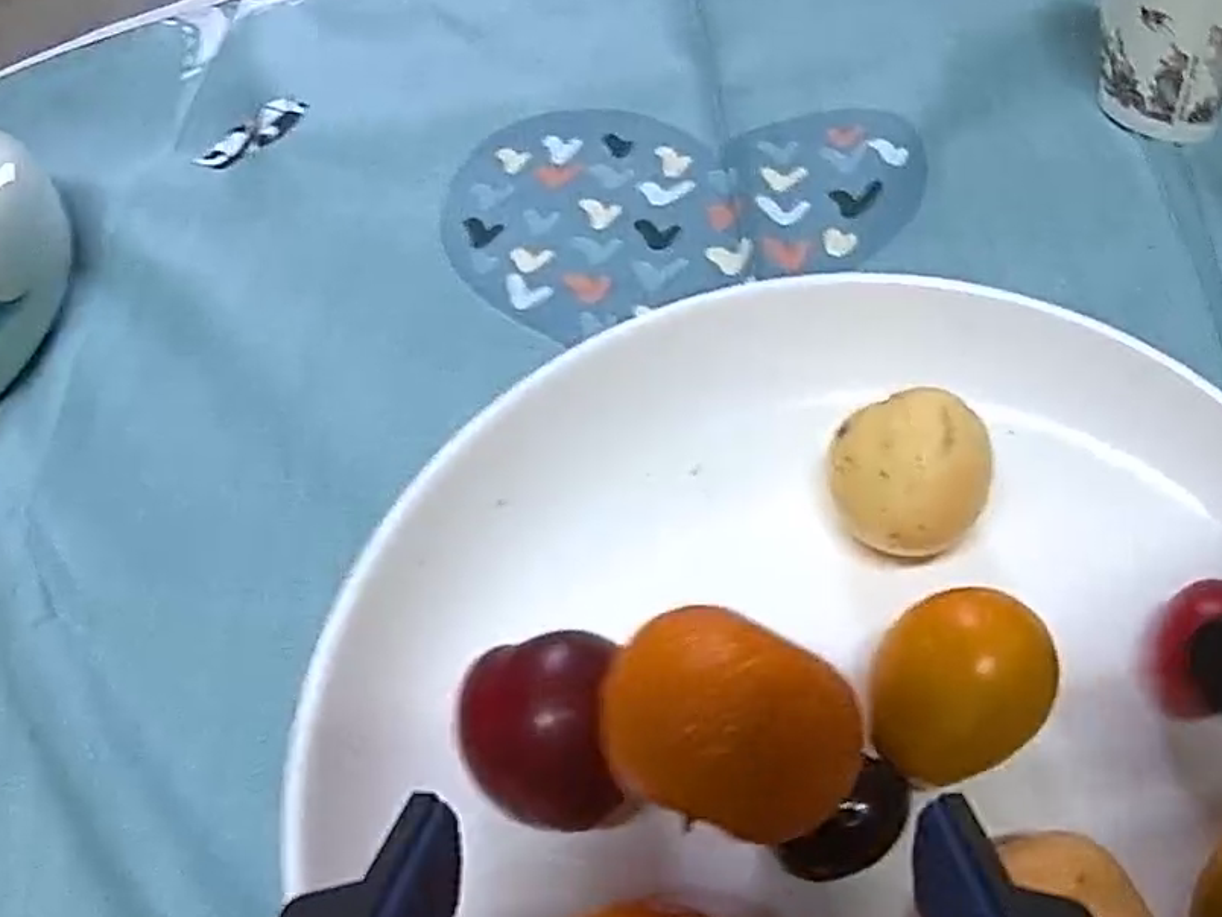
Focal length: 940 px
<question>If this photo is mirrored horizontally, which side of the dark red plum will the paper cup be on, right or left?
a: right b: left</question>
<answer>b</answer>
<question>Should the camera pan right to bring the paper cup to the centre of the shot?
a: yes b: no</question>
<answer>a</answer>
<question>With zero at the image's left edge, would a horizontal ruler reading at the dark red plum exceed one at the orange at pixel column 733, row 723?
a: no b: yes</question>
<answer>a</answer>
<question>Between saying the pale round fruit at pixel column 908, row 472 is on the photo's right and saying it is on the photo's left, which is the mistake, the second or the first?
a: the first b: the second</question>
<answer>b</answer>
